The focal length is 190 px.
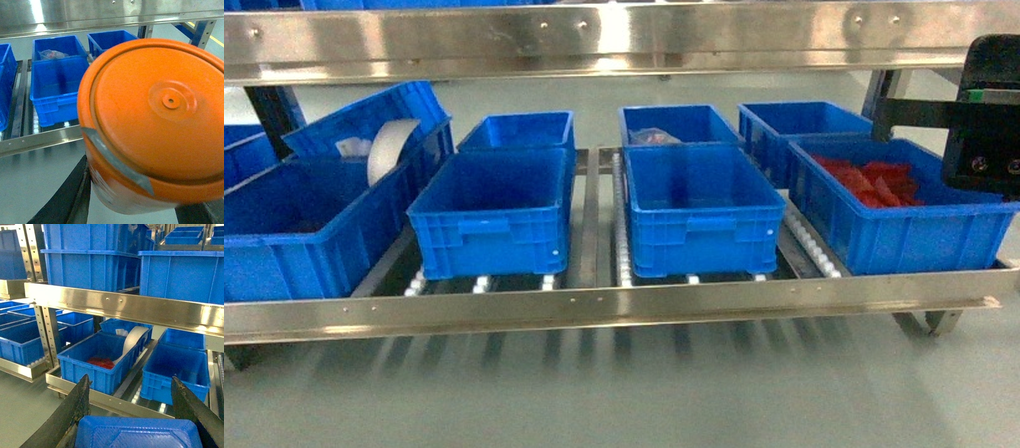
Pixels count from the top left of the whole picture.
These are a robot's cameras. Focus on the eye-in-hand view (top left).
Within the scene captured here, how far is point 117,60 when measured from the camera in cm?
6.4

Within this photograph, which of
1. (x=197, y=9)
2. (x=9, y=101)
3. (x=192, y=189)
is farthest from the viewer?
(x=9, y=101)

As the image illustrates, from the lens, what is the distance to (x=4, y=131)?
906 mm

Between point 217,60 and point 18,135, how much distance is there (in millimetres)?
901

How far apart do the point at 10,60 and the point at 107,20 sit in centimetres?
100.1

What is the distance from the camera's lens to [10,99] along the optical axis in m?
1.07

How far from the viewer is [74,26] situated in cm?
55.6

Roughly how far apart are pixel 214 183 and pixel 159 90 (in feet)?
0.12

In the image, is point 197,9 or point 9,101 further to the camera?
point 9,101

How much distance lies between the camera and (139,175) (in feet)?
0.22

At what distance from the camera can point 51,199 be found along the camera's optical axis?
0.230ft

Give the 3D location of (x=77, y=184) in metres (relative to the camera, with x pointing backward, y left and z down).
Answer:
(-0.075, 0.014, 0.029)

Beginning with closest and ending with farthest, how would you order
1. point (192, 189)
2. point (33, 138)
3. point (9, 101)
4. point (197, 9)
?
point (192, 189), point (197, 9), point (33, 138), point (9, 101)

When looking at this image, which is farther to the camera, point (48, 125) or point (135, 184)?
point (48, 125)

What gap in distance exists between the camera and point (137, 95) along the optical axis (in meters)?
0.06

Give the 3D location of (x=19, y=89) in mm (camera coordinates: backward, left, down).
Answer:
(-1128, 562, -137)

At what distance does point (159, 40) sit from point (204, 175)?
0.05 meters

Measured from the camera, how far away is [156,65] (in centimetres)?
6.4

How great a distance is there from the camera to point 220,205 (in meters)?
0.07

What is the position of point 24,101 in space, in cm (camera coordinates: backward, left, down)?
(-109.2, 51.4, -6.4)

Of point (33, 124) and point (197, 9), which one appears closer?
point (197, 9)
